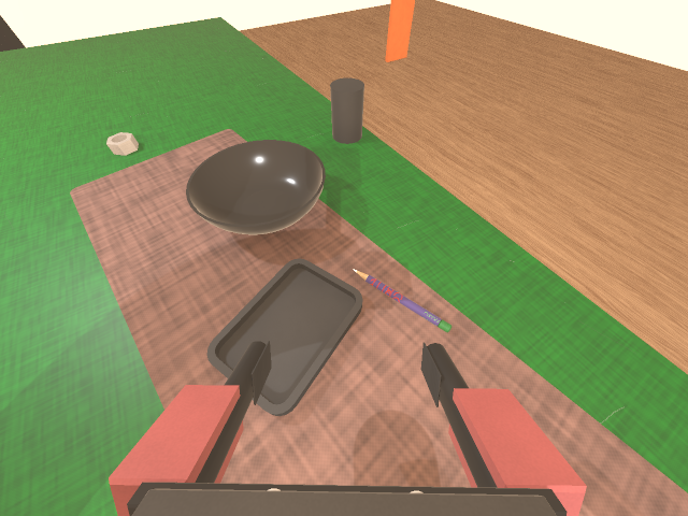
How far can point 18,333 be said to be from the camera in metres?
0.240

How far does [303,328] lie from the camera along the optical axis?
0.775 feet

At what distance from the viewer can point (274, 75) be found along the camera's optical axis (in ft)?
1.876

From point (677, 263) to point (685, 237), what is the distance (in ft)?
0.774

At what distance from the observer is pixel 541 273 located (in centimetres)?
27.3

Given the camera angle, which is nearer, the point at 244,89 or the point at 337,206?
the point at 337,206

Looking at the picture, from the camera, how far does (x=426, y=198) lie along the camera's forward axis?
34.1cm

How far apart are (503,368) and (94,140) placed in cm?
62.8

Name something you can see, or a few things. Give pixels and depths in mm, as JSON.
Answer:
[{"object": "nut", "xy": [123, 146], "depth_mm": 394}, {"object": "pen", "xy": [405, 302], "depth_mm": 246}, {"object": "cylinder", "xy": [347, 110], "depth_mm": 375}, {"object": "tray", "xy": [294, 329], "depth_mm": 236}, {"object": "bowl", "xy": [256, 186], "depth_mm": 348}]

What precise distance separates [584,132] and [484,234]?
2.542 m

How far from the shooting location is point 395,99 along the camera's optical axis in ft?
7.775

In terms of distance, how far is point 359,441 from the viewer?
0.190m

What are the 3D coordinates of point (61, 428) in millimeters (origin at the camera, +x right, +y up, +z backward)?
(-206, -124, -197)

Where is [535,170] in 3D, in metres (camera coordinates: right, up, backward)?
(1.247, 0.569, -1.757)

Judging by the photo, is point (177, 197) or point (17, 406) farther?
point (177, 197)

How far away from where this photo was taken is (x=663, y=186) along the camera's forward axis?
1652mm

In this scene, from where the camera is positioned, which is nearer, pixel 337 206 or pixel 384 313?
pixel 384 313

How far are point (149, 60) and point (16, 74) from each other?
27.0 centimetres
